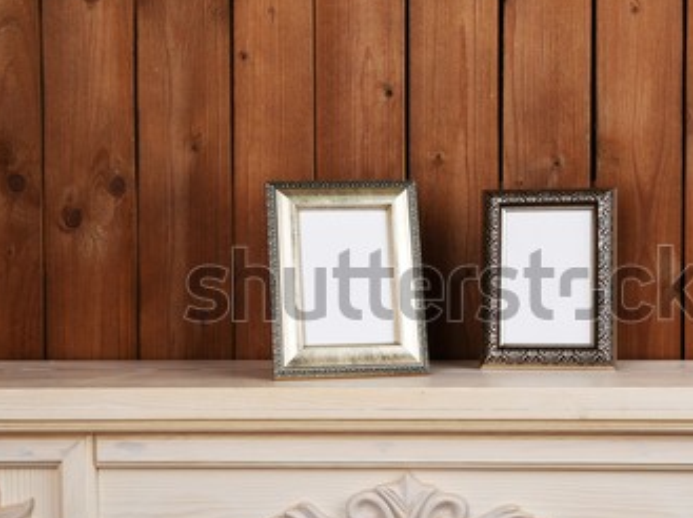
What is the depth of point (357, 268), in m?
1.161
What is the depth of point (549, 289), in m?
1.192
